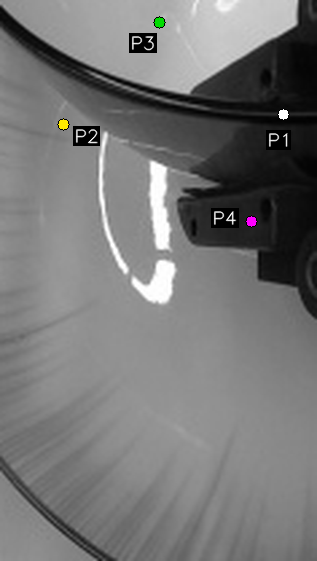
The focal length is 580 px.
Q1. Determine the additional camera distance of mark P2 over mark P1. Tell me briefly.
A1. The difference in camera distance, mark P2 minus mark P1, is 5.9 in.

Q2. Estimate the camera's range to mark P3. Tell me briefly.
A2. Seen from the camera, mark P3 lies at a depth of 6.9 in.

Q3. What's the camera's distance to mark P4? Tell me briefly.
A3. Mark P4 lies at roughly 3.5 in from the camera.

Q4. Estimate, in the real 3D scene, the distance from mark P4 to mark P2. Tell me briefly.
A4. The Euclidean distance from mark P4 to mark P2 measures 6.1 in.

